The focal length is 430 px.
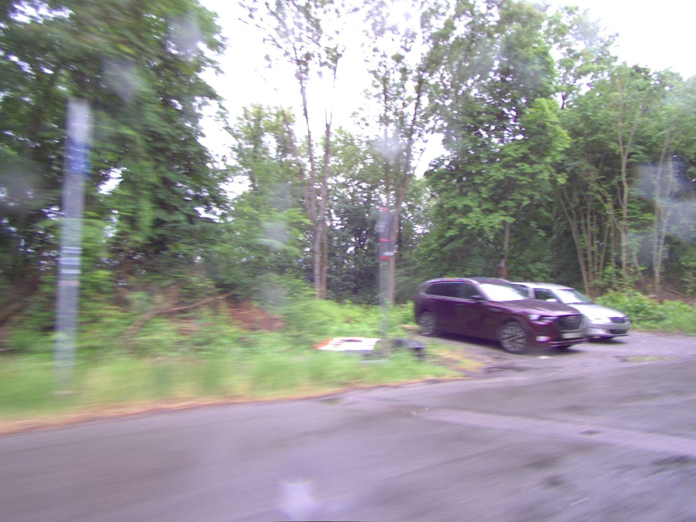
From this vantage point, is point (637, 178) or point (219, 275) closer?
point (219, 275)

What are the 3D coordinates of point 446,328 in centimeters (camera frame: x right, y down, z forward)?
(276, 183, 1219)

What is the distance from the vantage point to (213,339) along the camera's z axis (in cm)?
871

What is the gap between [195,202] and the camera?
16.6 metres

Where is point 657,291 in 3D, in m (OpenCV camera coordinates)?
(15.08, 1.42, 21.80)

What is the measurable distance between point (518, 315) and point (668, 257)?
25.3m

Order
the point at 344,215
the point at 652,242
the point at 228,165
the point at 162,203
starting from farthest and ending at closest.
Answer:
the point at 344,215, the point at 652,242, the point at 228,165, the point at 162,203

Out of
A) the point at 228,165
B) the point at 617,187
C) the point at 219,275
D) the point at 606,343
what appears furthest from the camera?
the point at 617,187

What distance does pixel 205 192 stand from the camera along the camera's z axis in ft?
61.5

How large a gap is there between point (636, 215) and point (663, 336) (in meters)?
14.3

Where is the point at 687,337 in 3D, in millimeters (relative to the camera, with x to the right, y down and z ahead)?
(9962, 2174, 13155)

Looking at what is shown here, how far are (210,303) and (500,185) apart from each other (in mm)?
18263

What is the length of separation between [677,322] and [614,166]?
45.6 ft

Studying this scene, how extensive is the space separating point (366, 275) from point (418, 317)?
2632 centimetres

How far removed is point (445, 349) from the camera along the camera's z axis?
10.3m

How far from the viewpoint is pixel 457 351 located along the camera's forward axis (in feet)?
33.5

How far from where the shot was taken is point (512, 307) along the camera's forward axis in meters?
10.3

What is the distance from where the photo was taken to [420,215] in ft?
132

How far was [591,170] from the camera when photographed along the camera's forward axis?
2909 cm

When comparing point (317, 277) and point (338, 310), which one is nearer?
point (338, 310)

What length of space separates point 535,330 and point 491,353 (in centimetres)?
108

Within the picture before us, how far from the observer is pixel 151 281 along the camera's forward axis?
12964mm

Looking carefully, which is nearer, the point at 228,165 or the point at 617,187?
the point at 228,165
